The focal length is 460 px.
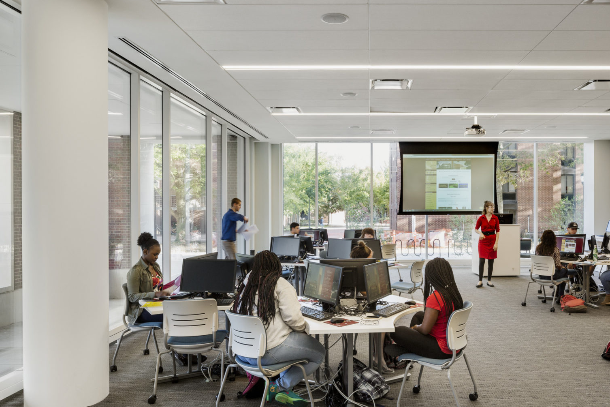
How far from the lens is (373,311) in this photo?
3.96 metres

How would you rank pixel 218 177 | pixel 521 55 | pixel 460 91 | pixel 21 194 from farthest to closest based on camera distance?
pixel 218 177 → pixel 460 91 → pixel 521 55 → pixel 21 194

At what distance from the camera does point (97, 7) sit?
3.84 m

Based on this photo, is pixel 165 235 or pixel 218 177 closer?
pixel 165 235

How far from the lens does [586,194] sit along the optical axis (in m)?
12.1

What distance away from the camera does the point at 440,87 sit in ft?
21.1

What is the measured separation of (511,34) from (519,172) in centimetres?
891

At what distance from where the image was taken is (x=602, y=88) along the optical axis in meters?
6.26

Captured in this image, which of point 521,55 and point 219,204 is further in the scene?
point 219,204

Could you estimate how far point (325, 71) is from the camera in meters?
5.73

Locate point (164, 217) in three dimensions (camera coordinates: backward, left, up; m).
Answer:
(-6.82, 2.05, -0.20)

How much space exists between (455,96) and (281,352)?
5.14m

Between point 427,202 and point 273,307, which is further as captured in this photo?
point 427,202

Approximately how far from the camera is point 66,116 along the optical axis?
365 centimetres

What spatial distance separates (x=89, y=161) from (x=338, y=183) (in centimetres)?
942

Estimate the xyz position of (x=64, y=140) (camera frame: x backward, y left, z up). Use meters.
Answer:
(-3.64, 1.85, 0.49)

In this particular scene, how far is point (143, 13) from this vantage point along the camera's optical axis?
4.13 meters

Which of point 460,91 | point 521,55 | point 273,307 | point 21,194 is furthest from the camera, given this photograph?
point 460,91

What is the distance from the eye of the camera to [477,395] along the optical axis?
3.80 m

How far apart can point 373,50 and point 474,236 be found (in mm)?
7221

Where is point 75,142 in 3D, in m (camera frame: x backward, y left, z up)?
(-3.69, 1.79, 0.48)

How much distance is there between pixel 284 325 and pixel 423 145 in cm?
948

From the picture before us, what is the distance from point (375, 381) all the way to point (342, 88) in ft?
13.8
